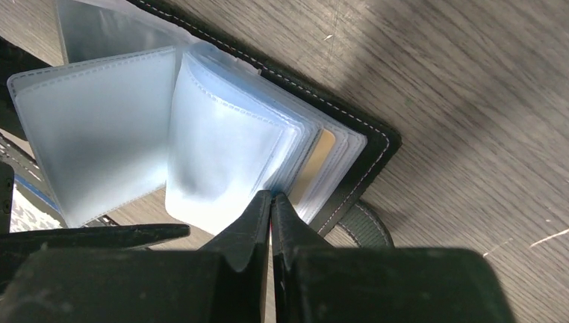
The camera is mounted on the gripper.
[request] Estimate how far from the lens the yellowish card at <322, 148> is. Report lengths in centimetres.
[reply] 12.2 centimetres
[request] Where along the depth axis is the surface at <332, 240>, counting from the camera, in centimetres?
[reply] 17.1 centimetres
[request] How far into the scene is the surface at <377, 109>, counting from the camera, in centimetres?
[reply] 11.5 centimetres
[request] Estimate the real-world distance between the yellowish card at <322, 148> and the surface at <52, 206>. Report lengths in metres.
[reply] 0.345 metres
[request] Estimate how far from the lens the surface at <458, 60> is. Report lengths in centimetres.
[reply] 9.4 centimetres
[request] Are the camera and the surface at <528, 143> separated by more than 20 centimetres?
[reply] no
